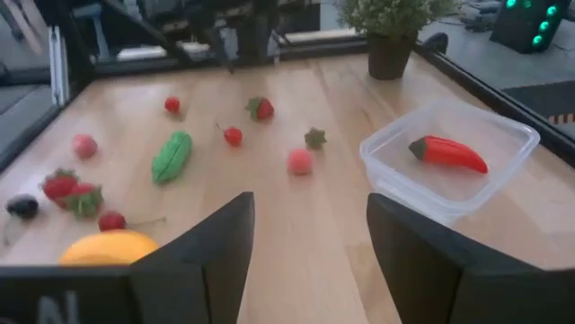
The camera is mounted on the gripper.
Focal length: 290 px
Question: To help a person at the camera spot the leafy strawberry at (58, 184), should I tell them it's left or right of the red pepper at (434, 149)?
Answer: Left

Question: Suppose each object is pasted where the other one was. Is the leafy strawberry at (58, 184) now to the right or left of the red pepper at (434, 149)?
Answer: Right

